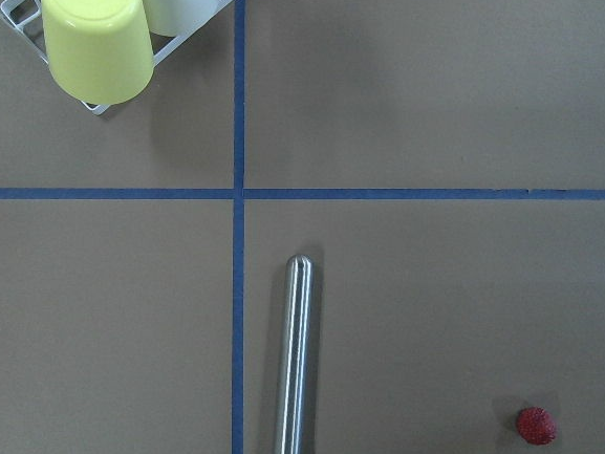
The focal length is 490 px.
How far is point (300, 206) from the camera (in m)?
0.440
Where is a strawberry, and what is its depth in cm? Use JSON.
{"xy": [535, 426], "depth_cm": 40.8}
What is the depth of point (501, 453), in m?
0.427
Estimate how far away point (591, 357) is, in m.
0.436
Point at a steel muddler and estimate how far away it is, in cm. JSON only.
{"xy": [294, 367], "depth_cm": 41.3}
